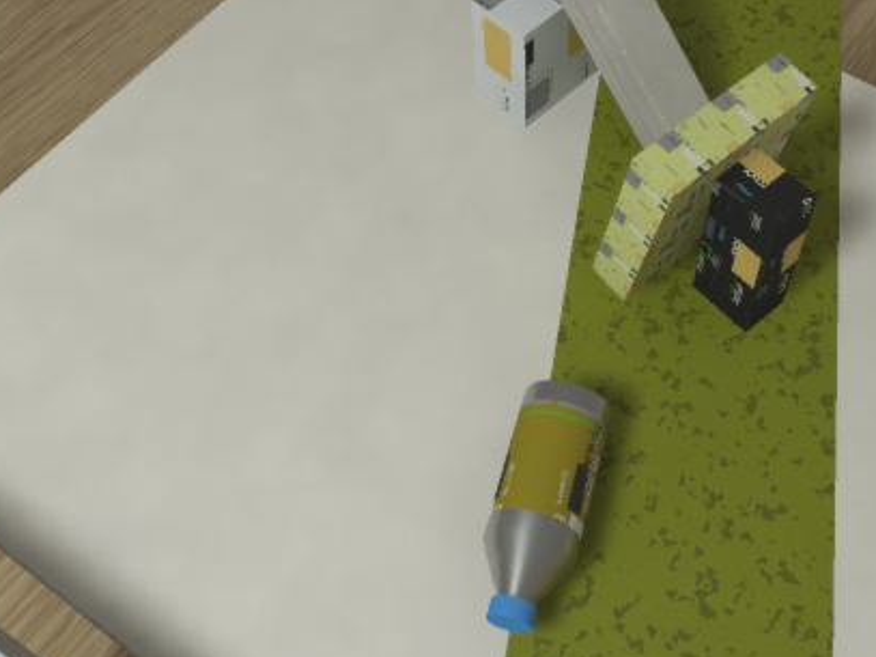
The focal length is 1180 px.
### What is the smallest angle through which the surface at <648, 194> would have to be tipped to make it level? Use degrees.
~90°

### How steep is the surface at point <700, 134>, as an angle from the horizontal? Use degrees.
~10°

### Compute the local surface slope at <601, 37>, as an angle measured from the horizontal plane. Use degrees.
~89°

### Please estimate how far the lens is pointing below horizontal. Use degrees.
~59°

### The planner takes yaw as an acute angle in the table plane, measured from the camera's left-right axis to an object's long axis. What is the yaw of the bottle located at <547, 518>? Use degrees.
~73°

